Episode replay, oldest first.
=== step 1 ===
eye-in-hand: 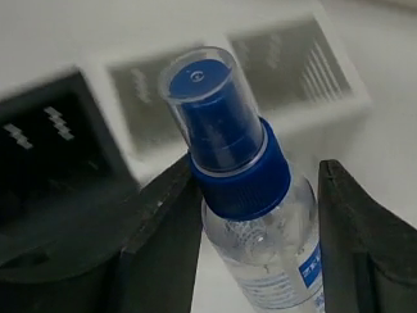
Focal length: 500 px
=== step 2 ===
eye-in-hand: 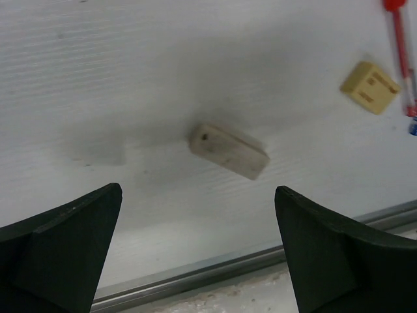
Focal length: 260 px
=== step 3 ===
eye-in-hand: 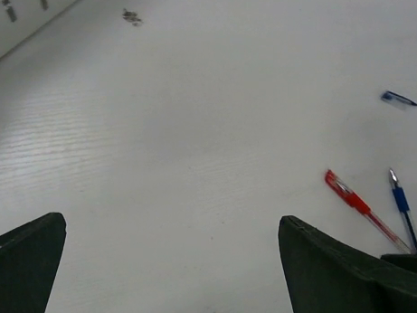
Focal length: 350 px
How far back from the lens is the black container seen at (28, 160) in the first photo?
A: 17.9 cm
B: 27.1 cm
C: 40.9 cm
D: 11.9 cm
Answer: C
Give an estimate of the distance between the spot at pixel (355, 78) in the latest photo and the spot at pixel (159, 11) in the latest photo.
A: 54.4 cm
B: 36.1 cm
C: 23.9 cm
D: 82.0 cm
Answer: C
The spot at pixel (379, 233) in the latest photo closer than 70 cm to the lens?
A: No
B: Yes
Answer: B
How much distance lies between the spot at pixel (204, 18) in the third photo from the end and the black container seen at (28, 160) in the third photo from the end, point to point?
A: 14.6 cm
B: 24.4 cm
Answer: B
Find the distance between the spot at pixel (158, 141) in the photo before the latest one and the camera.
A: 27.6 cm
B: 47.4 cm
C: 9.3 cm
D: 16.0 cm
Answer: D
